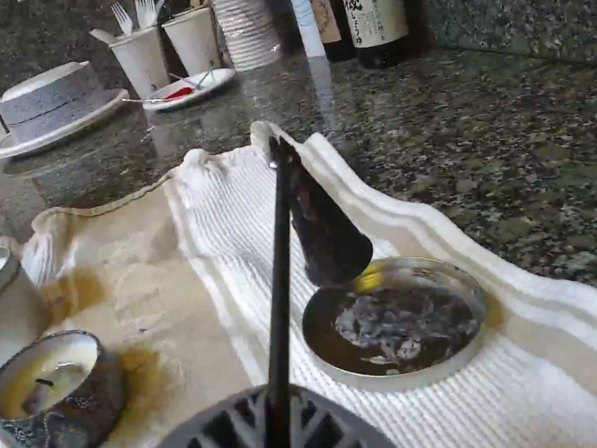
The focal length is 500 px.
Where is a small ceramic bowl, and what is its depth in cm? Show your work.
Position in the image: (79, 410)
Endpoints: (9, 446), (105, 350)
Span in the image = √((105 - 9)² + (446 - 350)²) = 136 px
True span ≈ 5.8 cm
Depth = focal length · true span / span in the image = 500 · 5.8 / 136 = 21.3 cm
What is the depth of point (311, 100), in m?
0.584
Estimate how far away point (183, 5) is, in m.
1.009
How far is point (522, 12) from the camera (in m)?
0.465
